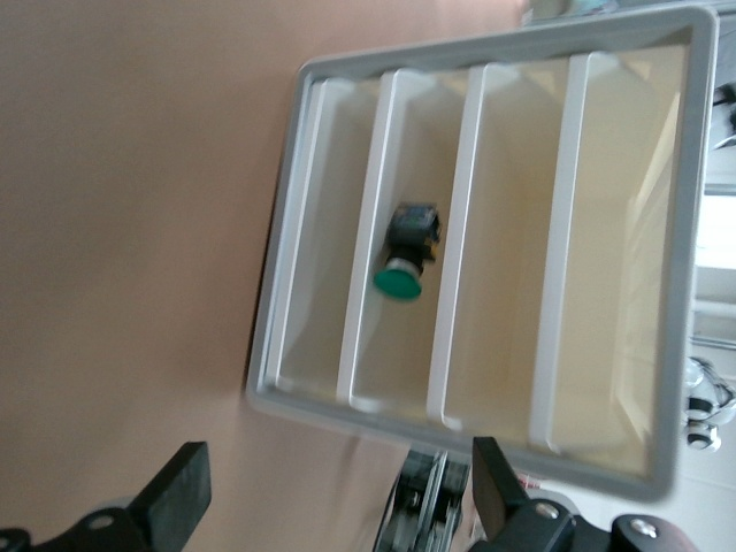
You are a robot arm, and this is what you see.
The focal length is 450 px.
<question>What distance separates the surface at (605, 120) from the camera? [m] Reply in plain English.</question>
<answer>Roughly 0.328 m from the viewpoint.</answer>
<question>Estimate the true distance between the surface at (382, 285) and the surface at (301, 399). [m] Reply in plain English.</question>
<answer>My estimate is 0.105 m.</answer>
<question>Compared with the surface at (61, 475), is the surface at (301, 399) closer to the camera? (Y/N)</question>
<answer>N.</answer>
